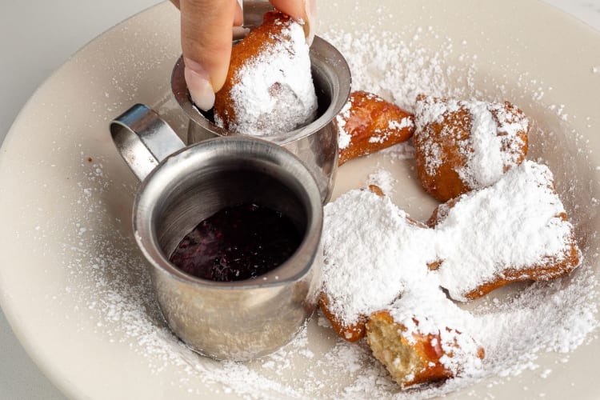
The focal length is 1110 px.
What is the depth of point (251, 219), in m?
0.349
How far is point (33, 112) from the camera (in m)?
0.393
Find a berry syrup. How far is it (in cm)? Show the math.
Location: (238, 244)
Opposite edges: (169, 258), (297, 230)
Apparent size = √((297 − 169)² + (258 − 230)²) = 131 px
Physical size ≈ 4.1 cm
Depth = focal length × physical size / apparent size = 1110 × 4.1 / 131 = 34.7 cm
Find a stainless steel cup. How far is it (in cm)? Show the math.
Location: (204, 196)
Opposite edges: (142, 105), (278, 347)
Apparent size = √((278 − 142)² + (347 − 105)²) = 278 px
Physical size ≈ 8.4 cm
Depth = focal length × physical size / apparent size = 1110 × 8.4 / 278 = 33.5 cm
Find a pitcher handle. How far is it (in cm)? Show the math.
Location: (143, 139)
Opposite edges: (123, 113), (160, 161)
Apparent size = √((160 − 123)² + (161 − 113)²) = 61 px
Physical size ≈ 1.9 cm
Depth = focal length × physical size / apparent size = 1110 × 1.9 / 61 = 34.6 cm
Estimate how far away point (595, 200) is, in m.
0.377
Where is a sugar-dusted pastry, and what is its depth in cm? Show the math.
Location: (504, 234)
Opposite edges: (437, 268), (563, 207)
Apparent size = √((563 − 437)² + (268 − 207)²) = 140 px
Physical size ≈ 4.6 cm
Depth = focal length × physical size / apparent size = 1110 × 4.6 / 140 = 36.5 cm
